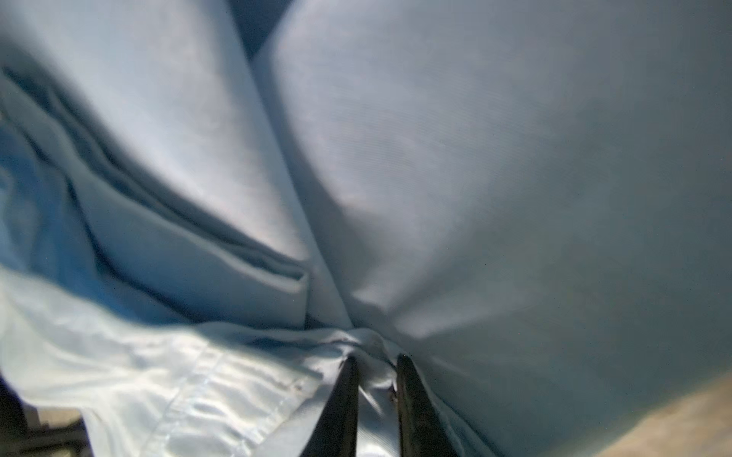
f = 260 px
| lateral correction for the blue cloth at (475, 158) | 1.0 inches to the right |
